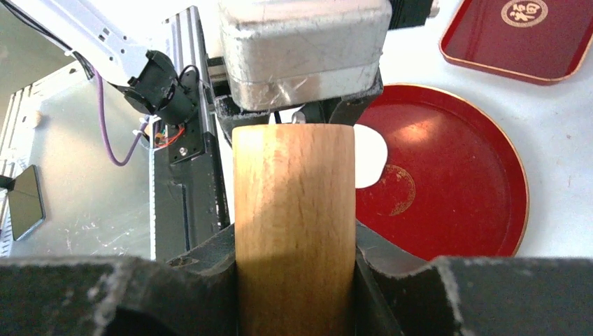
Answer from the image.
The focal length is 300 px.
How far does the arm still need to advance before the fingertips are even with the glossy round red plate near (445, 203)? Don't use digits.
one hundred twenty millimetres
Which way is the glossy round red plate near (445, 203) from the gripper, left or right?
right
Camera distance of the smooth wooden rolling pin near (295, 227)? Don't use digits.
seventy-four millimetres
